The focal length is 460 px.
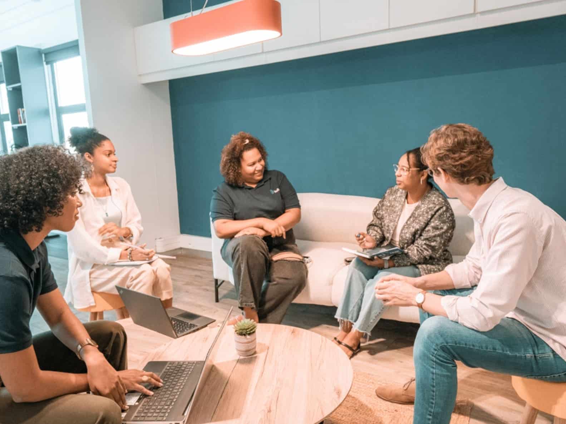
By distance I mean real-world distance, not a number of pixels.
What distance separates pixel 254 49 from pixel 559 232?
2.87 m

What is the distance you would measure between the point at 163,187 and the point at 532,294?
13.5 ft

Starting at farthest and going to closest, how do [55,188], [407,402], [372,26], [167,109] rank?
[167,109]
[372,26]
[407,402]
[55,188]

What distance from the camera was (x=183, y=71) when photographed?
4266 mm

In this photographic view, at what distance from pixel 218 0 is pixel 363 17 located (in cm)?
165

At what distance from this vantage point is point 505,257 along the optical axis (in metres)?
1.41

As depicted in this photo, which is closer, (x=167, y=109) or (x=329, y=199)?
(x=329, y=199)

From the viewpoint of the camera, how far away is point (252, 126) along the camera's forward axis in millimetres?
4309

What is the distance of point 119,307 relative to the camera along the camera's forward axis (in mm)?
2614

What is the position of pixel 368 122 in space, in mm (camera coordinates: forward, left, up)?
(3577, -671, 706)

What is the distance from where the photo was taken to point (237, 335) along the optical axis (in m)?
1.69

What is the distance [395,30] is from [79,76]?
182 inches

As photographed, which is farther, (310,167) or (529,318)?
(310,167)

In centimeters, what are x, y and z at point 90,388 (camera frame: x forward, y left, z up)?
(137, 57, -52)

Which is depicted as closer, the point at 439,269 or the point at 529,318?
the point at 529,318

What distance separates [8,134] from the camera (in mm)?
8071

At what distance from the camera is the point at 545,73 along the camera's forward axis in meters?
2.82

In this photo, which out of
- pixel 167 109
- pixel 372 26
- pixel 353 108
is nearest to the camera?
pixel 372 26

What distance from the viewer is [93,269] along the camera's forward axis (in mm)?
2569

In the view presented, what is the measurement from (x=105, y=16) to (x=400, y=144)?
117 inches

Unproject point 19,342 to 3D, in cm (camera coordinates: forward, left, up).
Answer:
(117, 67, -33)

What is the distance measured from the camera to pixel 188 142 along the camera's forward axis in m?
4.85

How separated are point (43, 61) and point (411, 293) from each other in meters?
6.32
